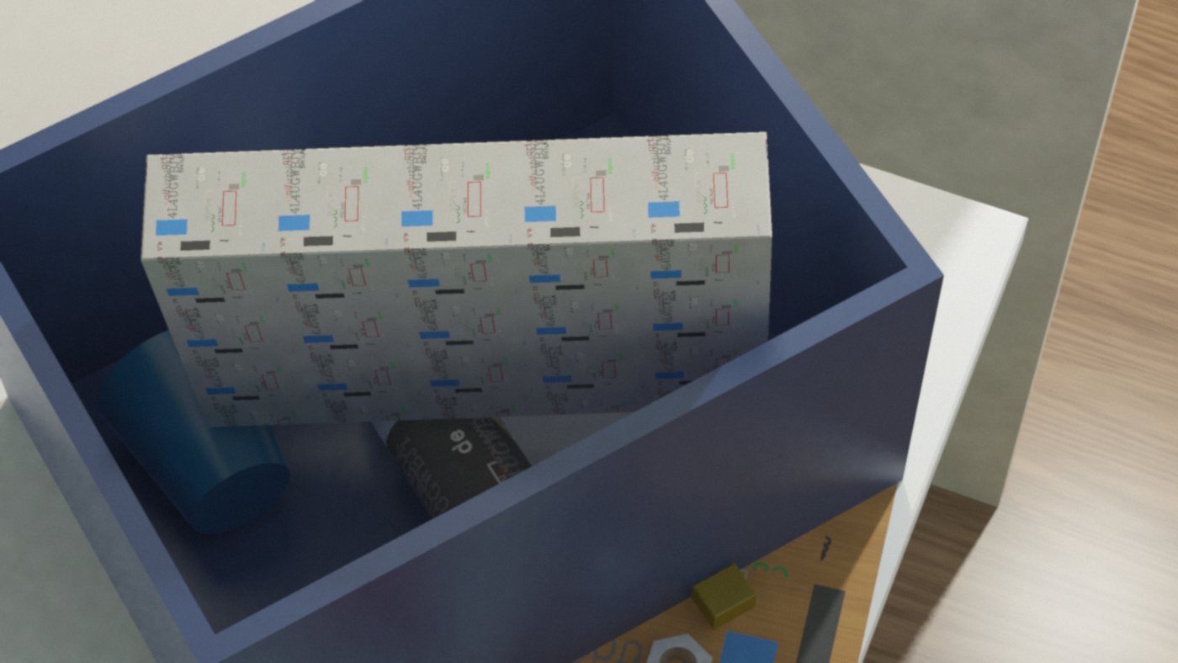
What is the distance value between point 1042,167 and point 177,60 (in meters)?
0.639

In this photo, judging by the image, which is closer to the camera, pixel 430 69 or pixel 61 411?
pixel 61 411

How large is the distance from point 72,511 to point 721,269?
42.4 cm

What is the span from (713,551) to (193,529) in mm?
285

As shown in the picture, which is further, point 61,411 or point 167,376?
point 167,376

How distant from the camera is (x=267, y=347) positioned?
4.611ft

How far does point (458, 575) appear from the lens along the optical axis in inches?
52.83

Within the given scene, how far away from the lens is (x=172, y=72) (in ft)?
4.701

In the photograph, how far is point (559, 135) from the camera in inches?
65.64

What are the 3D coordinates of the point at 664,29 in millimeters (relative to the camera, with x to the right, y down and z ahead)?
(40, -162, 1531)

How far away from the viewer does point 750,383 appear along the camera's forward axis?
134.9cm

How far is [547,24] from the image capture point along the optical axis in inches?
61.64

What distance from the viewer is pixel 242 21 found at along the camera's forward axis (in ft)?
5.637

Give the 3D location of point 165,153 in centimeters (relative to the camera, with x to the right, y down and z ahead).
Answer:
(-21.8, -9.2, 146.6)

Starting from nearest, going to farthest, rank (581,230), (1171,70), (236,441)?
(581,230)
(236,441)
(1171,70)

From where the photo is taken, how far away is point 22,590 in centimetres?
153.3

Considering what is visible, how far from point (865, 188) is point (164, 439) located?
0.393m
